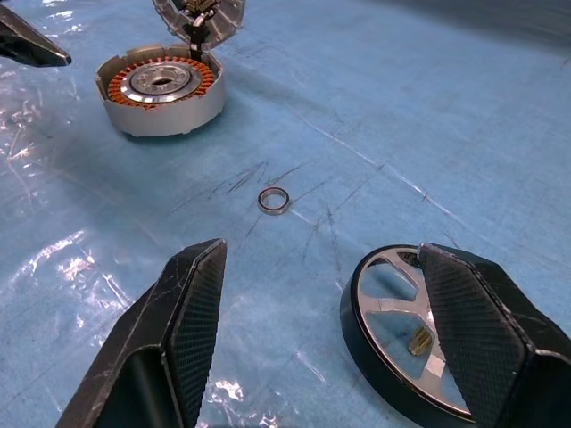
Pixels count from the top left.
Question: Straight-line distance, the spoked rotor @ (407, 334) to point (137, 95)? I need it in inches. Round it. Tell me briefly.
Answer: ~9 inches

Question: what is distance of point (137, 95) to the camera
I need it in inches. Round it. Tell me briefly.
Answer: It's about 10 inches away.

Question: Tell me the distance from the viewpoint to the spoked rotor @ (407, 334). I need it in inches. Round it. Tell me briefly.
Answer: 7 inches.

